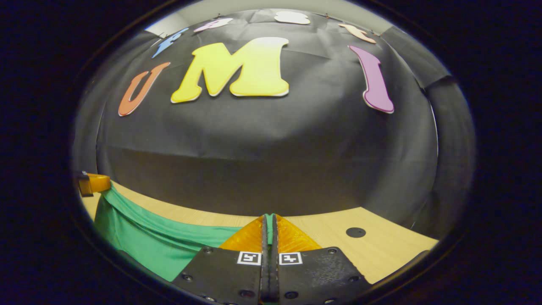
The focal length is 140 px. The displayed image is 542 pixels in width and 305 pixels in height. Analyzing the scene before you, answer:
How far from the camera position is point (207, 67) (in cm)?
29.1

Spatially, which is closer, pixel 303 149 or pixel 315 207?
pixel 303 149

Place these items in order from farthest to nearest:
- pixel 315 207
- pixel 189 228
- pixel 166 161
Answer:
pixel 315 207
pixel 166 161
pixel 189 228

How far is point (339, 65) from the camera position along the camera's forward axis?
0.945ft

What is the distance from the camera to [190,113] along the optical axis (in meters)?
0.28

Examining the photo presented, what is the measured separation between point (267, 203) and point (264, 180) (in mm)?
76

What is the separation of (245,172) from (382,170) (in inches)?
17.02

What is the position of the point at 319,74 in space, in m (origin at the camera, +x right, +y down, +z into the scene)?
(0.131, -0.258, 0.294)

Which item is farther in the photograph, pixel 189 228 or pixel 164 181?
pixel 164 181

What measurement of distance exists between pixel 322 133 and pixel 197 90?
0.35 metres

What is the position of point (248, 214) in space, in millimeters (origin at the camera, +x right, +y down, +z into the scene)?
(-64, 182, 338)

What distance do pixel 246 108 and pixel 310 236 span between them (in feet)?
1.23

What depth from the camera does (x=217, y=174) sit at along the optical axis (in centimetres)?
29.7

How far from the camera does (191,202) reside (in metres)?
0.32

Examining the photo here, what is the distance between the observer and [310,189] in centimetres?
33.3

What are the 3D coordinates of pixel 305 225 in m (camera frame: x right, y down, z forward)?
(0.089, 0.210, 0.311)

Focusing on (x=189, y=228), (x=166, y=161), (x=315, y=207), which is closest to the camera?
(x=189, y=228)

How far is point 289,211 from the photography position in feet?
1.14

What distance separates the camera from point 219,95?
29.2 cm

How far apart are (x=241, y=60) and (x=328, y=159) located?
40.4 cm

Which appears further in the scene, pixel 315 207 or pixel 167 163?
pixel 315 207

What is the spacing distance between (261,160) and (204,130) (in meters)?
0.16

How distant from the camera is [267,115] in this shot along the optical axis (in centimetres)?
29.3
